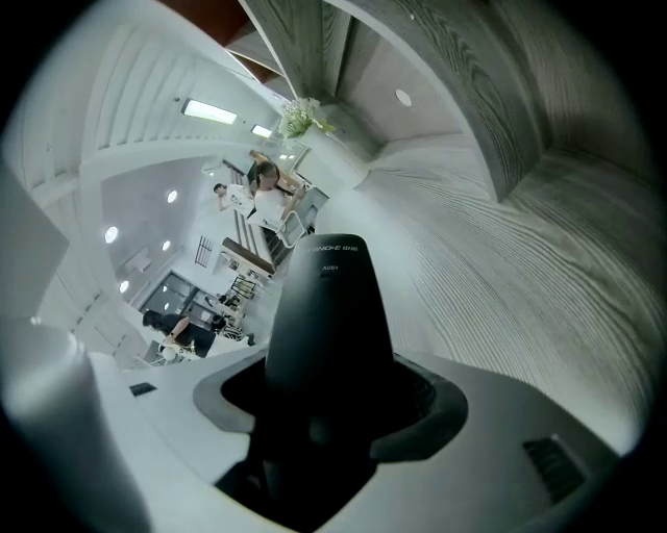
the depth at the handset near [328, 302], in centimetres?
8.6 cm.
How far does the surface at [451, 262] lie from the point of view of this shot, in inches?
5.1 in.
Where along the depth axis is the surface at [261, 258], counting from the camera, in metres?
3.203 m.
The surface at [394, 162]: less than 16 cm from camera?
No.
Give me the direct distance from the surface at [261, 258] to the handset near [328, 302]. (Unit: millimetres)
3474 mm.
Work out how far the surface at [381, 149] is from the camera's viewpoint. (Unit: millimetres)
518 mm.
